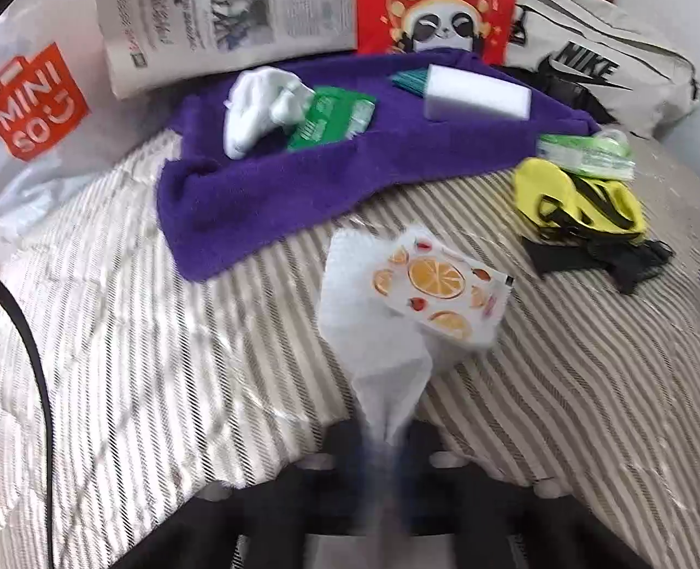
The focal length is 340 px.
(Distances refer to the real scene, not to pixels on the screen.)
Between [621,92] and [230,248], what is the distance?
523 mm

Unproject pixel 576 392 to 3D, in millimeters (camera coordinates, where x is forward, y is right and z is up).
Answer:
(117, 99, -46)

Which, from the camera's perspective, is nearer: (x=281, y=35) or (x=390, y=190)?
(x=390, y=190)

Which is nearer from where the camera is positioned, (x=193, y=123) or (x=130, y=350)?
(x=130, y=350)

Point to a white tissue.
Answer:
(383, 345)

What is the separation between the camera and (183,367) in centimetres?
13.6

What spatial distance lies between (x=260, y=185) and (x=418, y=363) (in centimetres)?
11.8

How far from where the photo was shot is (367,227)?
0.605 ft

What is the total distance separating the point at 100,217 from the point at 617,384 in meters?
0.362

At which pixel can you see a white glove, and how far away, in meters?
(258, 105), 0.206 meters

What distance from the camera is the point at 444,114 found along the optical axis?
0.788 feet

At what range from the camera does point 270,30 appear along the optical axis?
0.266 meters

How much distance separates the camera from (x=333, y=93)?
0.264m

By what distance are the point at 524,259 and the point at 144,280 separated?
0.710ft

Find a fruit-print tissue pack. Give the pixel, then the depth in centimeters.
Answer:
[438,285], 14.5 centimeters

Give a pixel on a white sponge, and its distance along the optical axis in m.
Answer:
(474, 93), 0.210 m

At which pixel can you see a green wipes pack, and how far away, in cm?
(328, 118), 24.0 cm

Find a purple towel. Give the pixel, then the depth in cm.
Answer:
[274,187], 16.8 cm

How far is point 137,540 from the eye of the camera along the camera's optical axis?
3.34 inches

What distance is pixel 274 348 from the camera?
14.1cm

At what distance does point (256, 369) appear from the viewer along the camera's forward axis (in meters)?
0.135

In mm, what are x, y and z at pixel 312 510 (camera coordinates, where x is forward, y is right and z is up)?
(63, -9, -50)

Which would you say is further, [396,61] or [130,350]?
[396,61]
